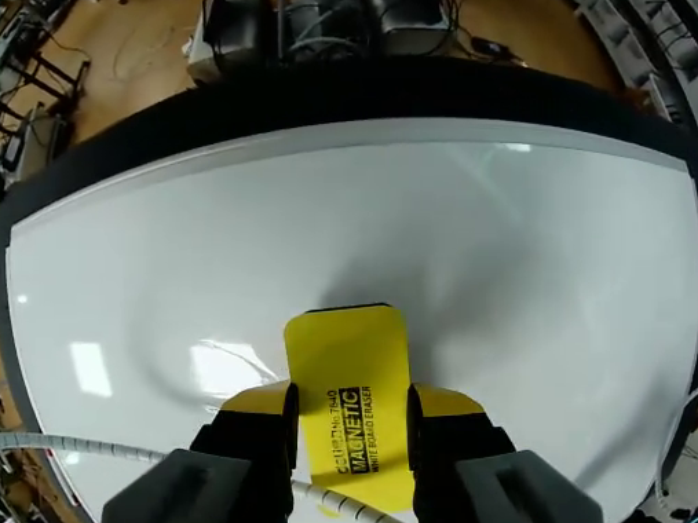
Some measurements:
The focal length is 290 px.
Which is nearest the camera out of the flat yellow eraser at pixel (347, 348) and point (152, 258)?
The flat yellow eraser at pixel (347, 348)
Which is nearest the camera out of point (159, 66) and point (205, 200)?
Point (205, 200)
If I'm looking through this camera, how far away is point (404, 285)? Round it.
6 in
Say how far point (152, 258) is from the flat yellow eraser at pixel (347, 348). Round it.
6 in
Distance from point (205, 200) to point (404, 285)? Round it.
5 in
Estimate the camera's range to point (379, 207). Round it.
6 in
Tell me how far into the scene point (536, 241) sits, measured from the camera. Round it.
6 in
Point (521, 240): less than 13 in from camera? Return a boolean.
True
